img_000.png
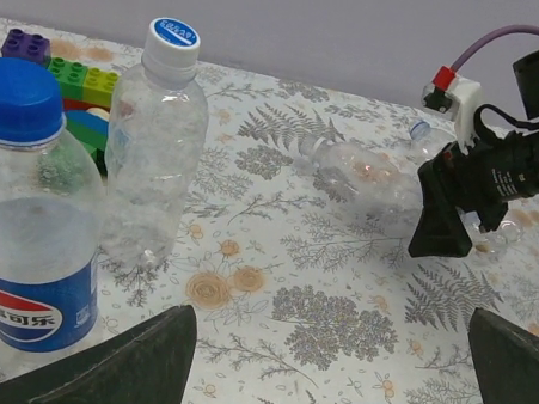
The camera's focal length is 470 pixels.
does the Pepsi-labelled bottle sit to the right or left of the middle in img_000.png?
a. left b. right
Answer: a
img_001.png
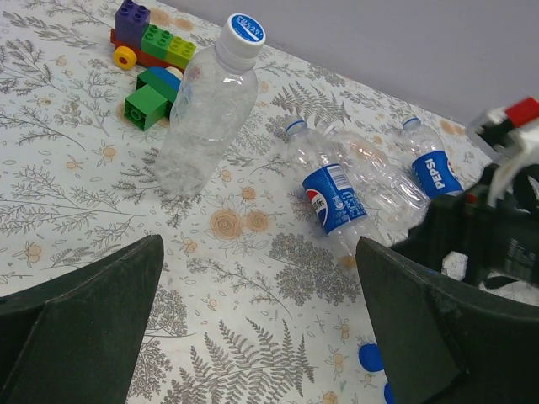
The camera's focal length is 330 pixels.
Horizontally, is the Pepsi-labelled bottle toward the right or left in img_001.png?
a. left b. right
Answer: b
